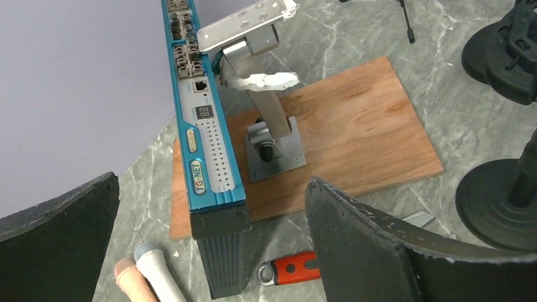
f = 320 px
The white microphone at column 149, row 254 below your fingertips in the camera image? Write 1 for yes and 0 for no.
1.

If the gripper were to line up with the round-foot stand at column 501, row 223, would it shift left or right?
Right.

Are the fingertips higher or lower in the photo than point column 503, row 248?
Higher.

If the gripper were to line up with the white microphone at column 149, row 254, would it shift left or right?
Left.

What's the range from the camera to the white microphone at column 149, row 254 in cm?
53.5 cm.

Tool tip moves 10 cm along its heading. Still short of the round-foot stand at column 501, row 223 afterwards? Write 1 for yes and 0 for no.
0

